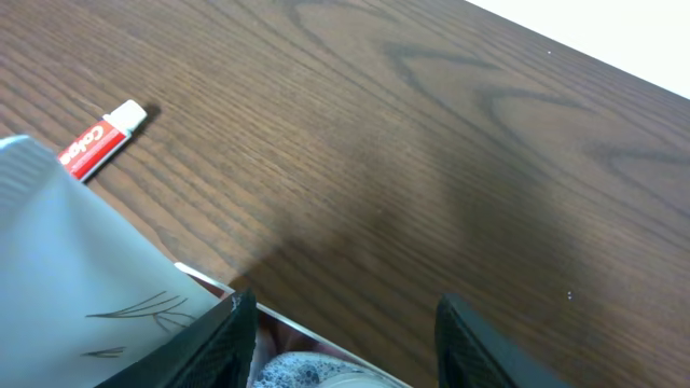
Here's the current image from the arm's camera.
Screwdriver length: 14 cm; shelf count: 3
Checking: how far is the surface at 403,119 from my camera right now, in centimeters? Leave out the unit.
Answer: 29.5
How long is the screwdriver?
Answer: 14 cm
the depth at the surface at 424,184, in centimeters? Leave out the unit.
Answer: 27.4
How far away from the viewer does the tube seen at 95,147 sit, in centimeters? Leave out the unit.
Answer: 24.2
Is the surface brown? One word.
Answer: Yes
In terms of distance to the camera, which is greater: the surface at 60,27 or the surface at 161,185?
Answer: surface at 60,27
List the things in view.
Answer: Toothpaste tube, wooden surface, pale object with dark lines, part of a container, gripper fingers
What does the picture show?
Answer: A small red and white toothpaste tube lies on a dark wood-grain surface, with a pale object, part of an open container and two dark gripper fingers in the foreground.
